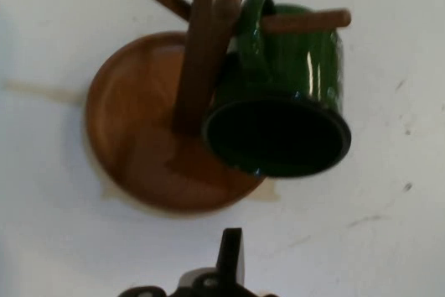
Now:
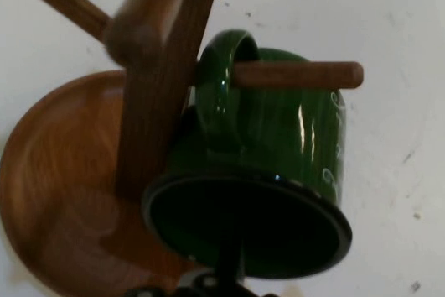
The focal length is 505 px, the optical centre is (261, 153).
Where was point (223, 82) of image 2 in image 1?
[255, 31]
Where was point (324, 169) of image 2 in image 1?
[329, 88]
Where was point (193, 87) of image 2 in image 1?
[233, 37]
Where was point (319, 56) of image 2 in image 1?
[321, 3]
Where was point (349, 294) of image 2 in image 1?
[356, 194]
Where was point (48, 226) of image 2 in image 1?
[126, 155]
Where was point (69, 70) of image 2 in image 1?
[122, 36]
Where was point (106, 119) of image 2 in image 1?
[156, 72]
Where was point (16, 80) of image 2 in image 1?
[83, 47]
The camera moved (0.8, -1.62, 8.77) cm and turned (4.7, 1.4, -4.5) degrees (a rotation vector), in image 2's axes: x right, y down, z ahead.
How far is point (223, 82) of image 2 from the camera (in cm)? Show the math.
Same point in image 1: (255, 31)
Lens distortion: small
Corrected for the turn = (255, 31) rotated by (-4.7, -1.4, 4.5) degrees = (251, 73)
Parallax in x = 251 − 223 = 28 px
Pixels from centre = 251 − 261 = -10 px
Depth = (focal length × move right − pixels from centre × move ahead) / parallax = (505 × 0.8 − (-10) × 8.77) / 28 = (404 − (-87.7)) / 28 = 491.7 / 28 = 17.6 cm
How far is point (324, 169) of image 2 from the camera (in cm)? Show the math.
Same point in image 1: (329, 88)
Lens distortion: small
Corrected for the turn = (329, 88) rotated by (-4.7, -1.4, 4.5) degrees = (319, 135)
Parallax in y = 135 − 169 = -34 px
Pixels from centre = 135 − 153 = -18 px
Depth = (focal length × move down − pixels from centre × move ahead) / parallax = (505 × (-1.62) − (-18) × 8.77) / (-34) = (-818.1 − (-157.86)) / (-34) = -660.24 / (-34) = 19.4 cm
